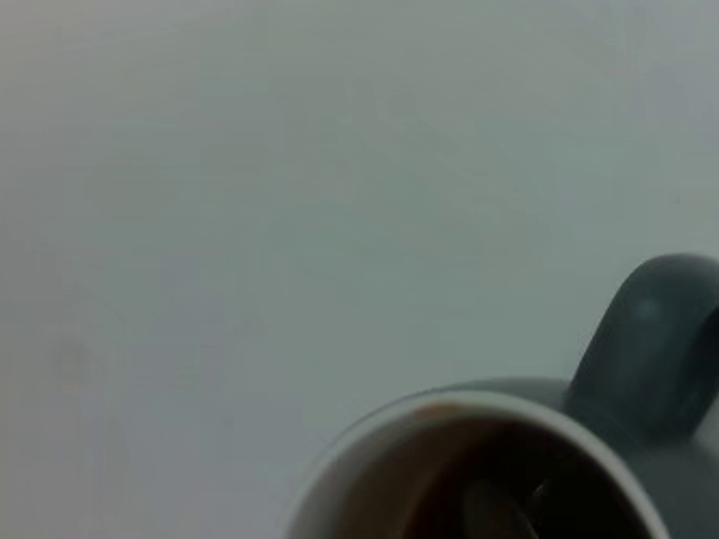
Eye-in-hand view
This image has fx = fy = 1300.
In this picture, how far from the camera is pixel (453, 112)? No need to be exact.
34 centimeters
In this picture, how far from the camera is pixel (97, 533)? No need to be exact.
37 centimeters
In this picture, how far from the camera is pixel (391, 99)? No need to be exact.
35 centimeters
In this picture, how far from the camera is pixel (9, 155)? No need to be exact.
40 centimeters
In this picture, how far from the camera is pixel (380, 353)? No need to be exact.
34 centimeters
